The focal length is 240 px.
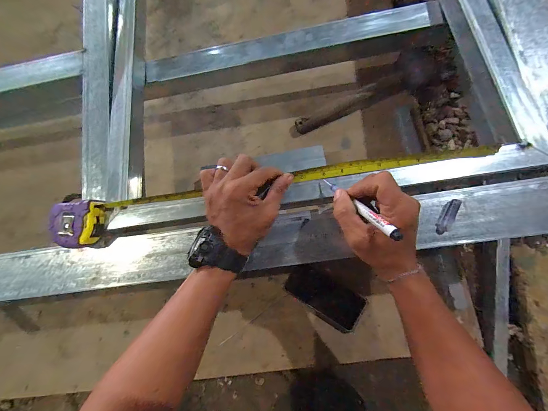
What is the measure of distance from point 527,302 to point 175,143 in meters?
0.821

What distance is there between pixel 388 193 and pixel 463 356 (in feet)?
0.641

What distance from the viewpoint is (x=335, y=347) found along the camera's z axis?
48.2 cm

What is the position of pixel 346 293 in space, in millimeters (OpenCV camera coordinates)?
(151, 182, 492)

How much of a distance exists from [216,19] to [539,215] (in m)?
0.790

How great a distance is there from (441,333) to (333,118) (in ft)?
1.493

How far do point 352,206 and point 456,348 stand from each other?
18.8 centimetres

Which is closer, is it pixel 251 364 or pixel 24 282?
pixel 24 282

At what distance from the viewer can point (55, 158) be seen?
2.240 feet

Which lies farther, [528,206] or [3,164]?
[3,164]

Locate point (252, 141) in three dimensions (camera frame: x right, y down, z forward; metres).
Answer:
(-0.051, -0.153, 0.571)

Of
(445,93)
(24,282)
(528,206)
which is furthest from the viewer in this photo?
(445,93)

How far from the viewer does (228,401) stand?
0.533m

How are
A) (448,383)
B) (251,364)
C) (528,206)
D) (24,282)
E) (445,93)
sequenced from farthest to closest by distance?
(445,93) → (251,364) → (24,282) → (528,206) → (448,383)

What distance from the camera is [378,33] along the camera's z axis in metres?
0.448

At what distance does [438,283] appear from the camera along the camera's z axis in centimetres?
47.7

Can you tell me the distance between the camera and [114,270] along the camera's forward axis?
0.365 metres

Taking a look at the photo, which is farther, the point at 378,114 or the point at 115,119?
the point at 378,114

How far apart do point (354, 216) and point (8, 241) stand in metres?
0.845

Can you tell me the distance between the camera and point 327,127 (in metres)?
0.560

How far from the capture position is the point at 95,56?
1.420 ft

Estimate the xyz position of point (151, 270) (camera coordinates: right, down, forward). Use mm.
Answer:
(-185, 98, 360)

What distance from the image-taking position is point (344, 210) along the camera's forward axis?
26.6cm
